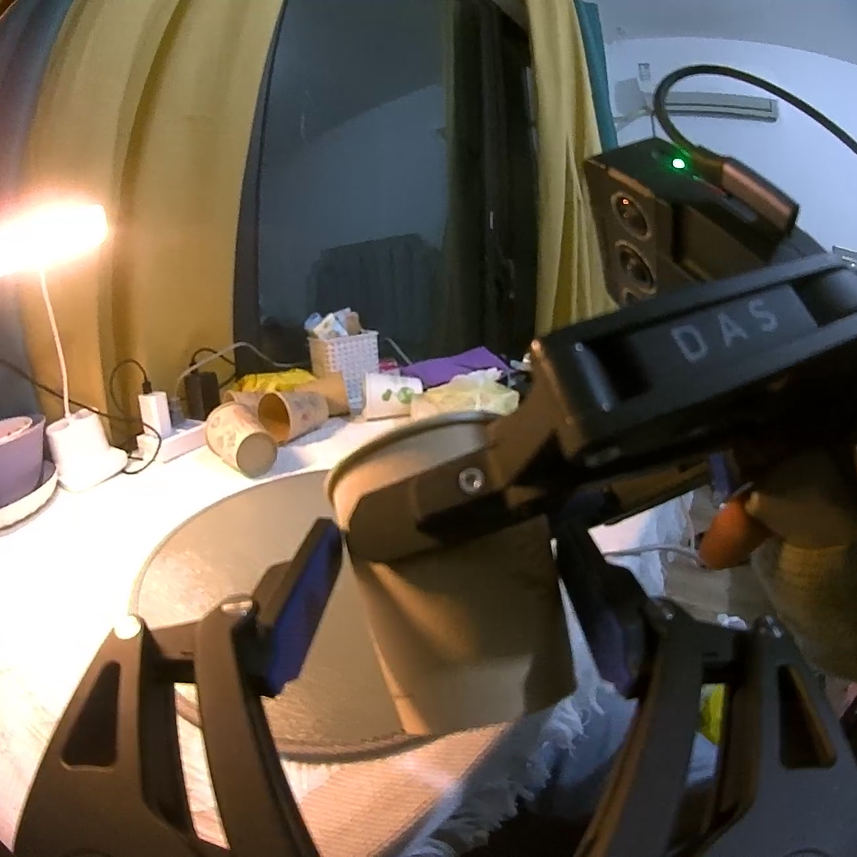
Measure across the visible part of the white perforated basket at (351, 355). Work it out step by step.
True size ≈ 11.1 cm
Edge pixels: (315, 374), (378, 367)
Size in pixels = √((378 - 315)² + (374 - 367)²) = 63 px
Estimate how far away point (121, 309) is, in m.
0.412
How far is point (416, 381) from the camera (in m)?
0.597
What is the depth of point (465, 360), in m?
0.788
